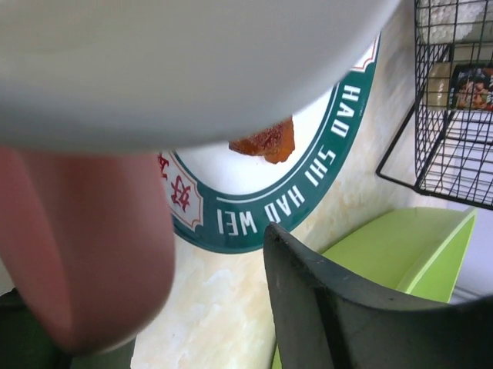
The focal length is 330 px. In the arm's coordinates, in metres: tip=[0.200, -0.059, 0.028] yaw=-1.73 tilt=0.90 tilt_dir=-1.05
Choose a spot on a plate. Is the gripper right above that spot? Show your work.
Plate: pixel (232, 192)
Where the gripper would land: (202, 227)
Error right in the picture ≈ 0.033 m
Error up in the picture ≈ 0.005 m
Picture right, in the arm's axes = (cos(yaw), sin(yaw)) = (cos(-1.73), sin(-1.73)) = (-0.159, -0.987)
Picture up, in the arm's axes = (-sin(yaw), cos(yaw)) = (0.987, -0.159)
Move = error right * picture right + error up * picture up = 0.033 * (-0.159, -0.987) + 0.005 * (0.987, -0.159) = (0.000, -0.033) m
Target = tip + move = (0.200, -0.059) + (0.000, -0.033) = (0.200, -0.092) m
Distance to move = sqrt(0.000^2 + (-0.033)^2) = 0.033 m
Lined up (within 0.02 m)? 0.033 >= 0.02, so no
